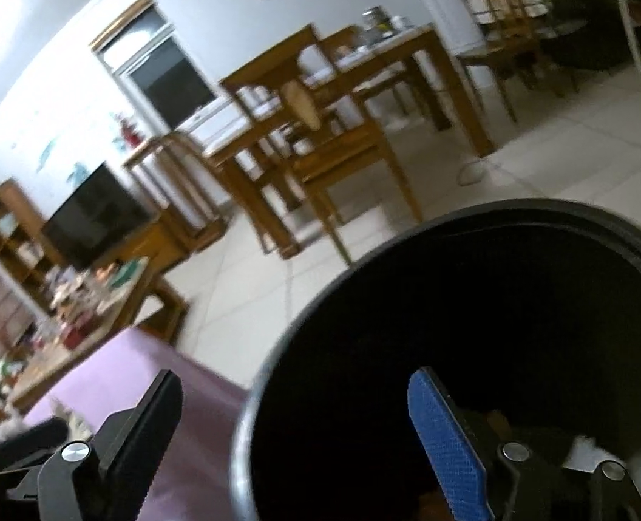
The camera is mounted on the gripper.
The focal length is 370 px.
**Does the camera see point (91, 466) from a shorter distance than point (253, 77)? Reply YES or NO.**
YES

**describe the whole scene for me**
A tilted view of a home interior with a pale tiled floor, wooden furniture and a window in a light wall. A large dark round container fills the lower right, with gripper fingers along the bottom edge. A purple surface is at the lower left.

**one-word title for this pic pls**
Home

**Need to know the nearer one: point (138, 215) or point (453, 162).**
point (453, 162)

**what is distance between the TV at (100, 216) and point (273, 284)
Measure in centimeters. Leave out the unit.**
233

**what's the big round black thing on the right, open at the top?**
A bin or bucket

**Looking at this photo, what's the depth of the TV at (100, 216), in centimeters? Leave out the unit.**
326

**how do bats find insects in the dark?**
Most insect-eating bats use echolocation, making high-pitched calls and listening for the echoes.

